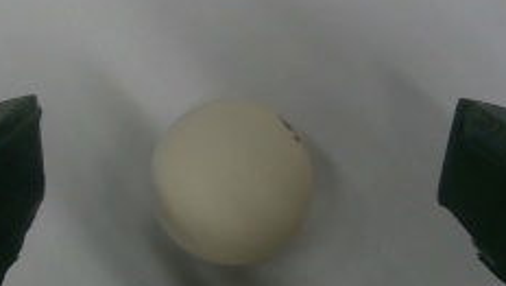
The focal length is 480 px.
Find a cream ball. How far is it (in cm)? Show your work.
Position in the image: (234, 182)
Opposite edges: (232, 99), (232, 265)
Span in pixels = 265 - 99 = 166 px
Physical span ≈ 3.9 cm
Depth = focal length * physical span / span in pixels = 480 * 3.9 / 166 = 11.3 cm
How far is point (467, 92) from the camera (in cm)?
14.5
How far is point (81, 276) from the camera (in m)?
0.134
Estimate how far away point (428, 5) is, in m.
0.151
